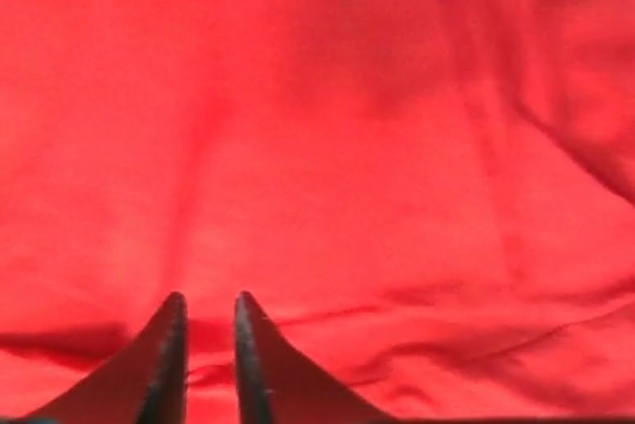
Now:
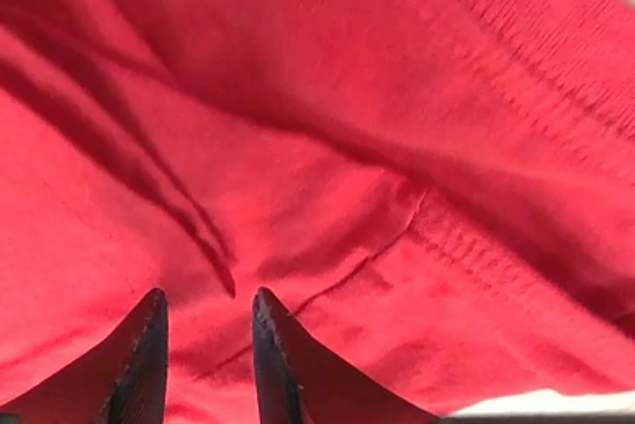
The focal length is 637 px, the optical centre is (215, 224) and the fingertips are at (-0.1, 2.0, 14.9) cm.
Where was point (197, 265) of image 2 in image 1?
[495, 278]
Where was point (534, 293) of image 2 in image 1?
out of view
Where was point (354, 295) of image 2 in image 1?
[611, 329]
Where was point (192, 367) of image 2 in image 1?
[445, 358]
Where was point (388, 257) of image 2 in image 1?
out of view
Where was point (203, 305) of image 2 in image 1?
[485, 310]
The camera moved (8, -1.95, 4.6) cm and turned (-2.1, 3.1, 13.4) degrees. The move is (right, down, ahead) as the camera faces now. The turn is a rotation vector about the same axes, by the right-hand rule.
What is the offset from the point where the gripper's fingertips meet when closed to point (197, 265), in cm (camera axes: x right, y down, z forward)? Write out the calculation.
Match in image 1: (495, 278)
Lens distortion: small
With the camera's turn undone = (495, 278) rotated by (2.1, -3.1, -13.4) degrees = (457, 193)
Parallax in x = 457 - 197 = 260 px
Pixels from centre = 457 - 215 = 242 px
Depth = (focal length * move right - pixels from centre * move ahead) / parallax = (637 * 8 - 242 * 4.6) / 260 = (5096 - 1113.2) / 260 = 3982.8 / 260 = 15.3 cm
Right of the camera = (x - centre x) * depth / focal length = (197 - 215) * 15.3 / 637 = -0.4 cm
Down from the camera = (y - centre y) * depth / focal length = (265 - 224) * 15.3 / 637 = 1.0 cm
Offset = (right, down, depth) - fingertips = (-0.4, 1.0, 15.3) - (-0.1, 2.0, 14.9) = (-0.3, -1.0, 0.4) cm
Between the fingers? maybe
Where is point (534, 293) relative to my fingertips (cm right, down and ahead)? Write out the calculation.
Match in image 1: out of view, so can't triangulate
Depth ~ 13.7 cm
Right of the camera = (x - centre x) * depth / focal length = (534 - 215) * 13.7 / 637 = 6.9 cm
Down from the camera = (y - centre y) * depth / focal length = (293 - 224) * 13.7 / 637 = 1.5 cm
Offset = (right, down, depth) - fingertips = (6.9, 1.5, 13.7) - (-0.1, 2.0, 14.9) = (7.0, -0.5, -1.2) cm
Between the fingers? no
